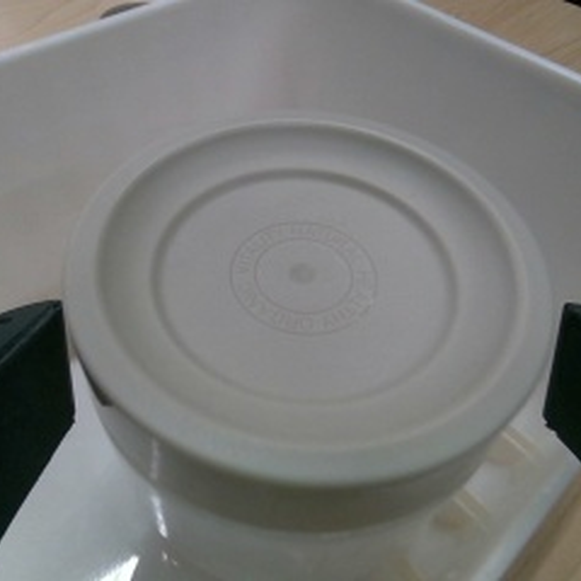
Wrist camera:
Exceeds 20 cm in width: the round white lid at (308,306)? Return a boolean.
False
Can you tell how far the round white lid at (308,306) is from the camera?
Approx. 8.4 cm
